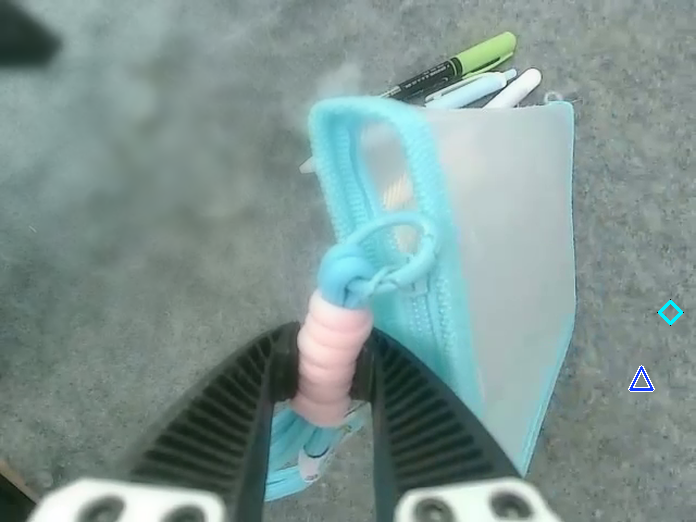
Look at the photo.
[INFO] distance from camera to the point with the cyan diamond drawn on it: 31.1 centimetres
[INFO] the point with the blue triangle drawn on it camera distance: 30.5 centimetres
